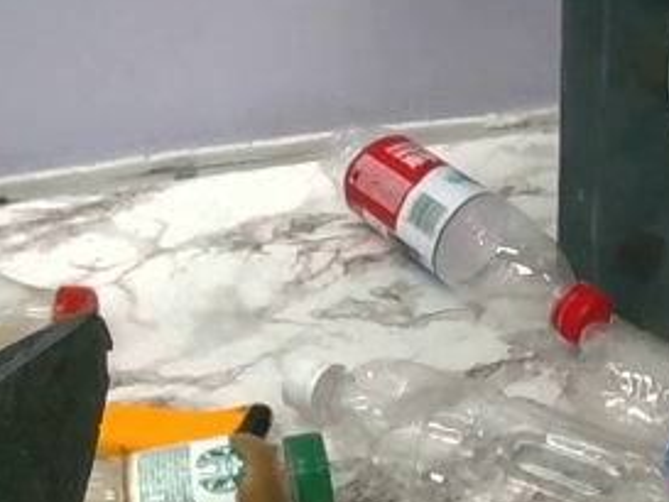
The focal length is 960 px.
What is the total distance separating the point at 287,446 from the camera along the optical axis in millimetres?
468

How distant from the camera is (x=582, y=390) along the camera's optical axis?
0.486 m

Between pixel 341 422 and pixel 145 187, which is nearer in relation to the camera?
pixel 341 422

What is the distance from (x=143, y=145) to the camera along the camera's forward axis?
75.8 cm

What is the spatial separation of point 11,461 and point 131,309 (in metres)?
0.502

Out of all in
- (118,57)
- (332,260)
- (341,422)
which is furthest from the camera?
(118,57)

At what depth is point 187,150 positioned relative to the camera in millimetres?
764

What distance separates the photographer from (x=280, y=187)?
70.7cm

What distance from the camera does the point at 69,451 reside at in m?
0.140

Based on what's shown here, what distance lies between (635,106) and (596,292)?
0.115 metres

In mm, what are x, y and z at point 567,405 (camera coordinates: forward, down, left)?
(498, 81, -123)

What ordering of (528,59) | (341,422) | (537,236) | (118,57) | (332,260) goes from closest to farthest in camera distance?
(341,422)
(537,236)
(332,260)
(118,57)
(528,59)

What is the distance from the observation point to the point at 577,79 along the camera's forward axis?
0.496 m

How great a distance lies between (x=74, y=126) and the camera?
0.738 metres

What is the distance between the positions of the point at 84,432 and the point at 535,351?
0.446 m

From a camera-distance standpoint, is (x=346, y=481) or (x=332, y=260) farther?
(x=332, y=260)

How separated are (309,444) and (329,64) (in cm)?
35.9

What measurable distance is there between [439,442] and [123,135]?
0.383 m

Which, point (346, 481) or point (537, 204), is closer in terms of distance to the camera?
point (346, 481)

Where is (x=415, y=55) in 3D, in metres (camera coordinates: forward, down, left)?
(0.747, -0.154, -0.064)

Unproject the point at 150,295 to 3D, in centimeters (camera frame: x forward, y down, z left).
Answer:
(62.5, 2.7, 11.4)

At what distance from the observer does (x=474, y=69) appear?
0.763 metres

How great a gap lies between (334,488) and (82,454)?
0.371 metres
